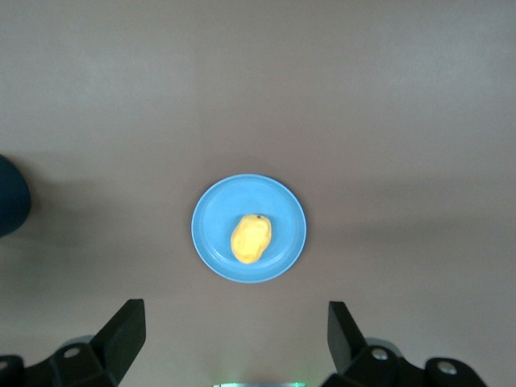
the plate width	7.9 inches
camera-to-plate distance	21.3 inches
